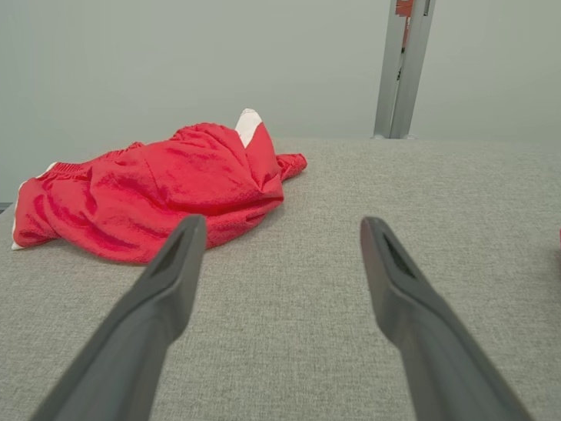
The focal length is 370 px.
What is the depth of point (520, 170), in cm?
37.3
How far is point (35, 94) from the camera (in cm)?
75.0
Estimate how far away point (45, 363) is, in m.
0.21
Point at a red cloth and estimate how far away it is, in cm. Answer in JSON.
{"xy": [108, 203], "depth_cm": 28.4}
